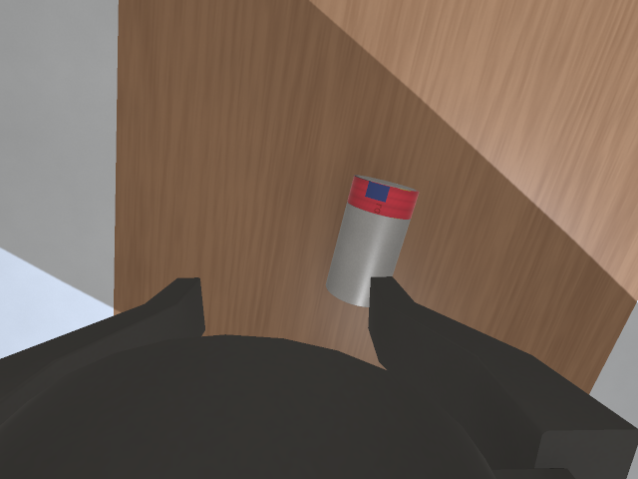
Operator: the depth at the battery near (369, 237)?
Robot: I'd say 15.1 centimetres.
Operator: Compute the depth of the spot at (597, 286) in camera coordinates.
Robot: Somewhere near 19.2 centimetres.
Operator: What's the depth of the spot at (423, 226) in this frame?
Robot: That's 18.3 centimetres.
Operator: What's the depth to the spot at (524, 310)?
Robot: The depth is 19.7 centimetres.
Operator: Tell me if the spot at (330, 172) is nearer to the camera than 9 centimetres. Write 1 for yes and 0 for no.
Robot: 0
Operator: How far off is the spot at (219, 225) from whoever took this picture?
Robot: I'd estimate 18.4 centimetres.
Operator: Find the depth of the spot at (475, 156).
Robot: Approximately 17.2 centimetres.
